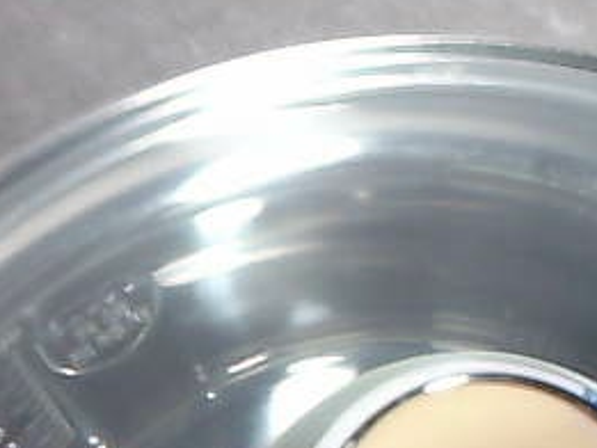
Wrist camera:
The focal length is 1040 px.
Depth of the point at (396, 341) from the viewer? The point at (396, 341) sits 21 cm from the camera.
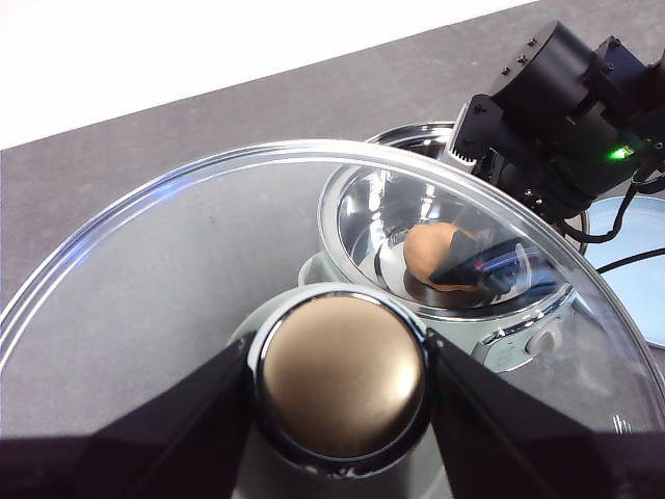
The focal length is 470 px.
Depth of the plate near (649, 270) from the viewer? The plate near (649, 270) sits 53 cm from the camera.
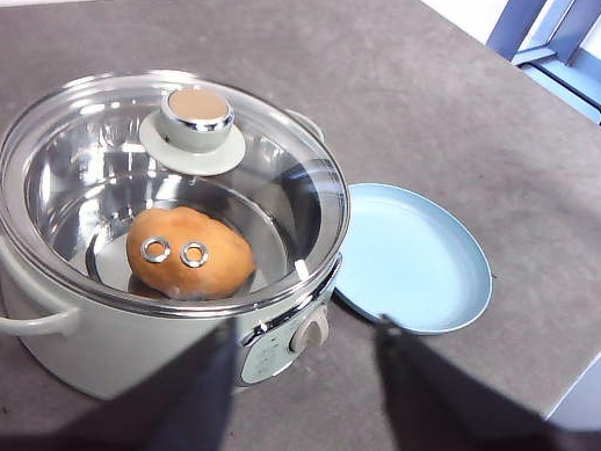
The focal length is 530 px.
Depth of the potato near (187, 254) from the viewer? The potato near (187, 254) sits 31 cm from the camera.
